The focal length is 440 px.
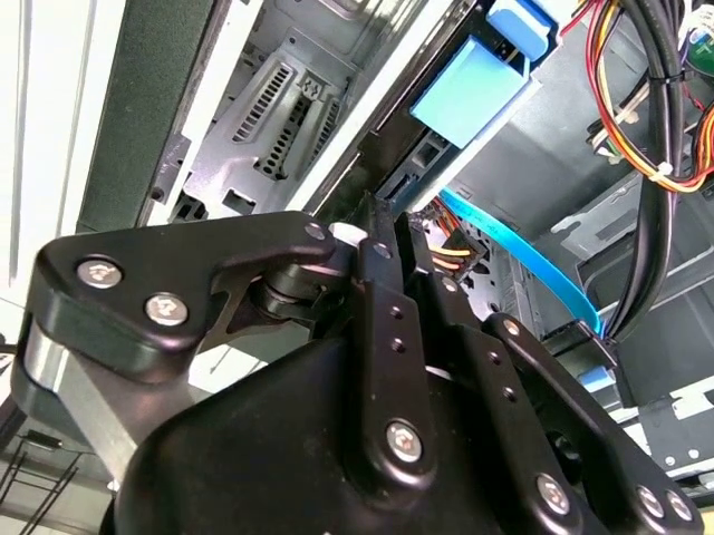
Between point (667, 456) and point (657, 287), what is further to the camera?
point (657, 287)

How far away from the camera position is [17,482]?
325.7cm

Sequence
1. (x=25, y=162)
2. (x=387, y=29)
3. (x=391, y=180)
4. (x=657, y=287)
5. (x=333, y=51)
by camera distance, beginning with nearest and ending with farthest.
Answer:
(x=391, y=180) < (x=657, y=287) < (x=387, y=29) < (x=333, y=51) < (x=25, y=162)

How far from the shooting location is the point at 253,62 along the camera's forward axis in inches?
10.50

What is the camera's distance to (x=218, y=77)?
0.393 feet

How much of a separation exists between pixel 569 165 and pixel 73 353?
31.6 centimetres

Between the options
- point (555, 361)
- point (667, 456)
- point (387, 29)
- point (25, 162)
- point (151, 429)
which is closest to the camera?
point (151, 429)

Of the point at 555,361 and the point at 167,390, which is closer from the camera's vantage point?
the point at 167,390

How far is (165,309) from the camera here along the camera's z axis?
0.071 m

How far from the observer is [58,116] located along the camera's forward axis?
1.091 feet

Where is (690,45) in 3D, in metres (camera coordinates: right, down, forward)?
(0.173, -0.114, 0.226)

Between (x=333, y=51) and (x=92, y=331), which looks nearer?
(x=92, y=331)

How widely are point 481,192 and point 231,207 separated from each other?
0.212m

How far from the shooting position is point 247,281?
97 millimetres

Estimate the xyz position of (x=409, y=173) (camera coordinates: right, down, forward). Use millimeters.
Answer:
(18, -31, 149)

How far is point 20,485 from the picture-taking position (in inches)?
127.88

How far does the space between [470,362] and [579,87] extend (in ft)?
0.818

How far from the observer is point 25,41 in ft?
0.971

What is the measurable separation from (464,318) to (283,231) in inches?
1.96

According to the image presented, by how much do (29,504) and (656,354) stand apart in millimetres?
4287

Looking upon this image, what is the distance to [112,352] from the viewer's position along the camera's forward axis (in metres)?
0.068

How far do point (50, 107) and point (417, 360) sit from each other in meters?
0.370

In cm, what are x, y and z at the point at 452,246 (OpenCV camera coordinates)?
(4.1, -0.8, 18.6)
